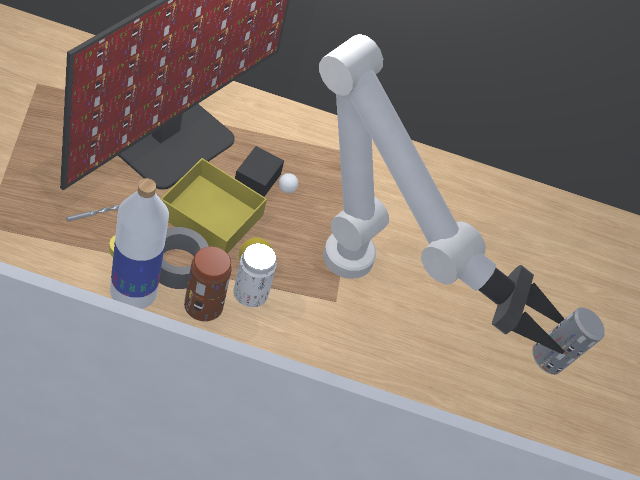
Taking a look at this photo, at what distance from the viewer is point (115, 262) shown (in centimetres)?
249.8

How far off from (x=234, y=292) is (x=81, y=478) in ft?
1.48

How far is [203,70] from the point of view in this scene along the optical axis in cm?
272.6

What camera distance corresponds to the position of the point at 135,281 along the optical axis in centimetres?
250.4

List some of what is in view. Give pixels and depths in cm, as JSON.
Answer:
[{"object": "box", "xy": [260, 170], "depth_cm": 276.9}, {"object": "bin", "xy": [214, 205], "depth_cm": 275.1}]

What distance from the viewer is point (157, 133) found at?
2799mm

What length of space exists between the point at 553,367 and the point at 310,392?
1.901 ft

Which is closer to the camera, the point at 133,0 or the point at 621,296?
the point at 621,296

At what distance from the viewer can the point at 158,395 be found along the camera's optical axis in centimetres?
214.4

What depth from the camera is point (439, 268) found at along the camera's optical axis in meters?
2.37

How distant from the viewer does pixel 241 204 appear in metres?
2.77

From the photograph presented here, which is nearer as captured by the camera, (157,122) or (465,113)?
(157,122)

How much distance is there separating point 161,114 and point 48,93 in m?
0.29

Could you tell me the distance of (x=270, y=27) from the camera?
2826mm

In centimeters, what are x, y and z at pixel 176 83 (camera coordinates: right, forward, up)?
(-27.4, 267.6, 29.9)

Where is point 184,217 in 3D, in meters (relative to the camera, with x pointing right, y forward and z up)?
(-0.258, 2.669, 0.043)

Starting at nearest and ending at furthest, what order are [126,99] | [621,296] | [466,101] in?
[126,99] → [621,296] → [466,101]

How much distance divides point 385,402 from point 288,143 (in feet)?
3.30
